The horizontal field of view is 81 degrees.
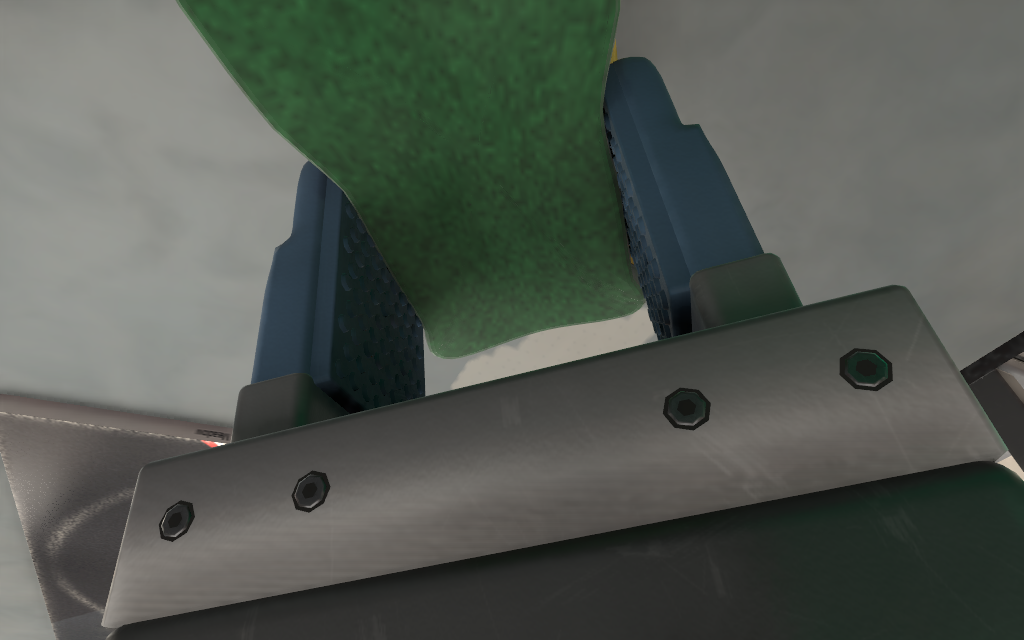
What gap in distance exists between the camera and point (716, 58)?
16.2cm

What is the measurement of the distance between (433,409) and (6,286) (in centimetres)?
20.6

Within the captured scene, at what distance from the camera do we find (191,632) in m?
0.063

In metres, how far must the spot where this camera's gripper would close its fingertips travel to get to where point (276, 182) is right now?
0.085

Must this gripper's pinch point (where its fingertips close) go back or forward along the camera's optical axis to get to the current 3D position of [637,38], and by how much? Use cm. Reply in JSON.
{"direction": "forward", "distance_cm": 2.8}

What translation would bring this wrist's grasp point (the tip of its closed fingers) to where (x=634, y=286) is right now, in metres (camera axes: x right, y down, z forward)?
(0.030, 0.023, 0.001)

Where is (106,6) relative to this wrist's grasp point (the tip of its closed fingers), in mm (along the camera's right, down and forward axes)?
(-91, -44, 13)

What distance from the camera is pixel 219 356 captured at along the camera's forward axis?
0.234m

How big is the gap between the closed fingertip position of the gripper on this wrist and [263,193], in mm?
90

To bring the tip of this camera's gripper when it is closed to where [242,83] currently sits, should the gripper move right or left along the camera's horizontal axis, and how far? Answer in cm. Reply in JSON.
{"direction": "left", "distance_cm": 3.8}

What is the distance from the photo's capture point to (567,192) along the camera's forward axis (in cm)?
11.2

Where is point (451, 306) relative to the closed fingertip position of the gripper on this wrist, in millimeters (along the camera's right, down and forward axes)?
(-9, 27, 3)

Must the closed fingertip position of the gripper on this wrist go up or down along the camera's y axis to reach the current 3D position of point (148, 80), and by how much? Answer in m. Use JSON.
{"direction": "up", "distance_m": 0.031}

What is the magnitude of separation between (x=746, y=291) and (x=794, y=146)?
0.134 metres

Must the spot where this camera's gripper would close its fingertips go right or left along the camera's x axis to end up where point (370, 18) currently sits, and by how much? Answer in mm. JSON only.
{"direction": "left", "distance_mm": 17}

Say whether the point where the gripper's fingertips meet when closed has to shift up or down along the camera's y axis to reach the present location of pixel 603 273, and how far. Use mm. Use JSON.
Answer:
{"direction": "down", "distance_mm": 20}

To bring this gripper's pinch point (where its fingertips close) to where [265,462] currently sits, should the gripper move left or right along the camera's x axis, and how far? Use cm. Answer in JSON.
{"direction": "left", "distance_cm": 2.6}

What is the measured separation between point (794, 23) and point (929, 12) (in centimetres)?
3.6

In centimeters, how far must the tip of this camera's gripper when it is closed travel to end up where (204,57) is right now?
8.5

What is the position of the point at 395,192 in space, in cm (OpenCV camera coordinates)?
(-2.1, -2.3, 11.0)
